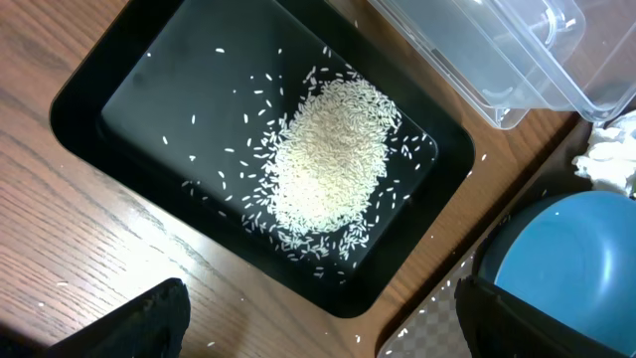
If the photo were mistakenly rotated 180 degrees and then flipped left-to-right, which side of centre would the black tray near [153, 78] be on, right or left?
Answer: left
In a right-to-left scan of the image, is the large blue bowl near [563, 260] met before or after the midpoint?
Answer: before
